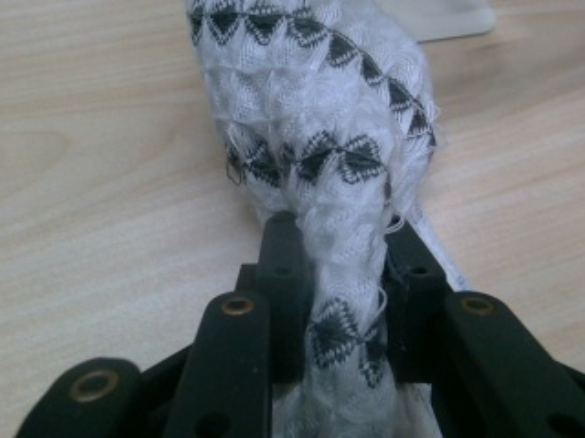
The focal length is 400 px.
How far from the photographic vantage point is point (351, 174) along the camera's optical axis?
79mm

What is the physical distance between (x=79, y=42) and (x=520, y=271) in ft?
0.578

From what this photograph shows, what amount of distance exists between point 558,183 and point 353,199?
100 millimetres

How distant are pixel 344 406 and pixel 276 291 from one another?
0.078ft

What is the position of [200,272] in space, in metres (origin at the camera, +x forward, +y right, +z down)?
(0.120, -0.028, 0.016)

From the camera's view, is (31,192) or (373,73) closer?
(373,73)

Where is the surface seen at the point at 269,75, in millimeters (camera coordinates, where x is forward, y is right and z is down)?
(84, -5, -30)

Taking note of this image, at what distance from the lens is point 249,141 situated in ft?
0.302

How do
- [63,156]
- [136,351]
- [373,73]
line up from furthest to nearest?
[63,156] → [136,351] → [373,73]

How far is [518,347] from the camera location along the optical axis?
6.0 centimetres

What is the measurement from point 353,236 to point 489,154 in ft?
0.295

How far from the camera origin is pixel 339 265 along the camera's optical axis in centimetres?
7.6

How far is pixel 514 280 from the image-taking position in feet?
0.403

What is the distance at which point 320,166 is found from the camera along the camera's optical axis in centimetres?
8.1

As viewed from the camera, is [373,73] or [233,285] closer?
[373,73]

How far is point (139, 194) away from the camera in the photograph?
5.07 inches

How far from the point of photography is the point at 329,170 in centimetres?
8.0

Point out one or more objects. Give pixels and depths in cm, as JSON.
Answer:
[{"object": "cloth", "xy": [319, 137], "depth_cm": 8.1}]
